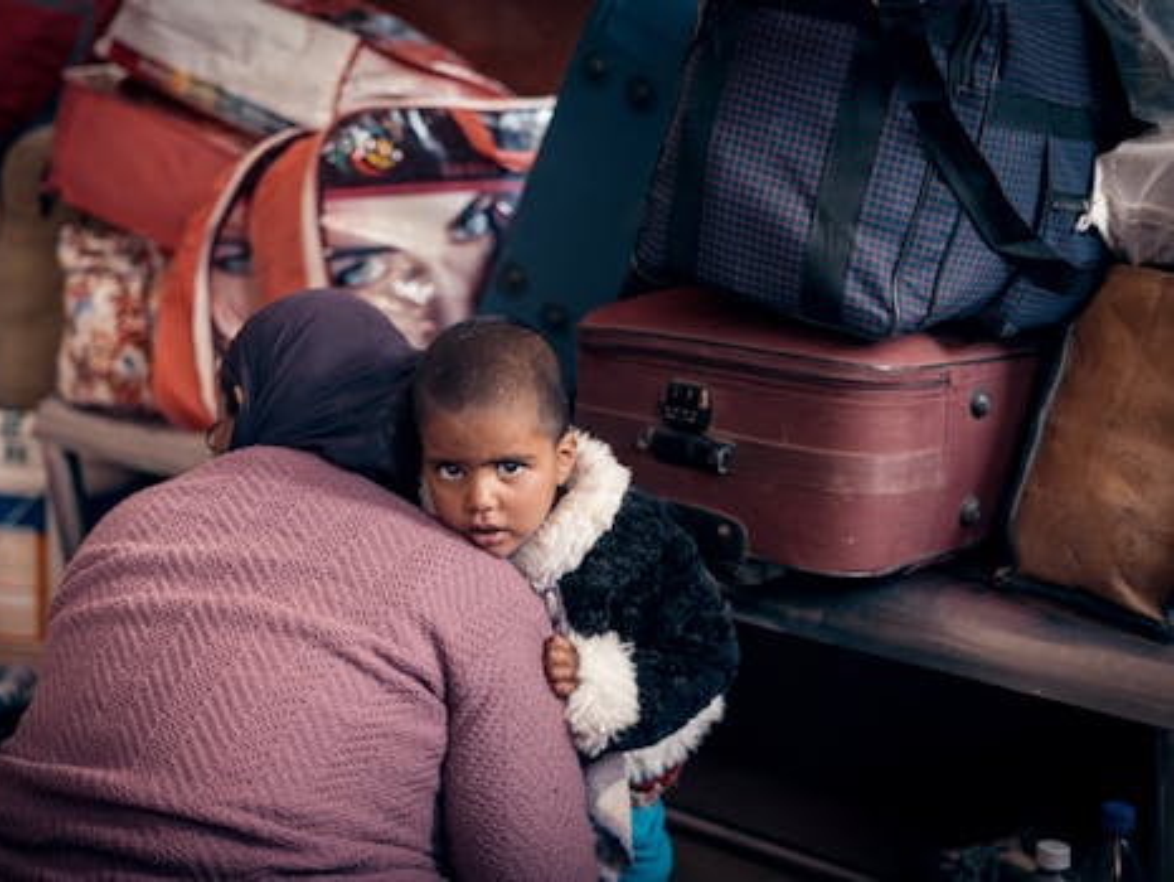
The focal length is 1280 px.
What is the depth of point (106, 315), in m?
2.359
